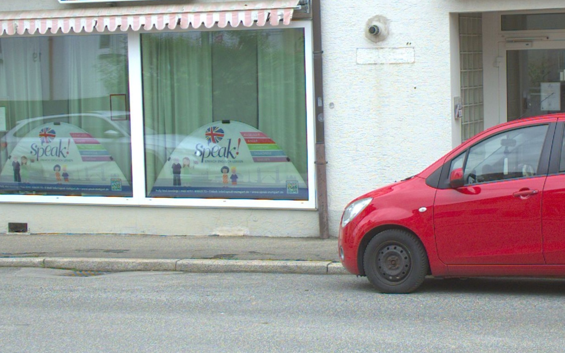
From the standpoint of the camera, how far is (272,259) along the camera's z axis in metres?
17.0

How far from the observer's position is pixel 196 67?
1917 cm

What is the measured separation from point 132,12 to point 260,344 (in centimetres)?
833

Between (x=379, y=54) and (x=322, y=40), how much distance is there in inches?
29.0

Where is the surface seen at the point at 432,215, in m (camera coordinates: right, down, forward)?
(1.31, 0.33, 13.82)

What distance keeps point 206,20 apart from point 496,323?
743 cm

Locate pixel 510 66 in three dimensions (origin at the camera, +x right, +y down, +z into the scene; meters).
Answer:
(2.68, -1.29, 18.59)

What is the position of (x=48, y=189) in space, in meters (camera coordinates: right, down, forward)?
(-2.98, 0.17, 20.20)

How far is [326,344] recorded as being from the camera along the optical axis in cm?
1138

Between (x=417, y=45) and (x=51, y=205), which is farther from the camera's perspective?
(x=51, y=205)

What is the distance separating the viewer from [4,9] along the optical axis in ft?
66.0

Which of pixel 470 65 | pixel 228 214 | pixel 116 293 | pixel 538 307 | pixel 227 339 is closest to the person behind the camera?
pixel 227 339

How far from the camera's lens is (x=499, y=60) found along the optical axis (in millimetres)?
18642

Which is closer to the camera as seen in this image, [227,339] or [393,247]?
[227,339]

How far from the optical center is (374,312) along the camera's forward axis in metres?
13.1

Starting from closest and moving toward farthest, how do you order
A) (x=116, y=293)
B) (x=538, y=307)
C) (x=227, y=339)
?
(x=227, y=339), (x=538, y=307), (x=116, y=293)

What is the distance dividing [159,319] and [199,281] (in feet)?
10.0

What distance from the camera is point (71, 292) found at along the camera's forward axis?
15.2m

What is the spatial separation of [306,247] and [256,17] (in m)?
2.69

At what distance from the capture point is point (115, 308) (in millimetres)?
13923

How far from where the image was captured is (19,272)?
1757 centimetres

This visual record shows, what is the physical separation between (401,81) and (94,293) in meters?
4.56

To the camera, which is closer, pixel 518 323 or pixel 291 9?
pixel 518 323
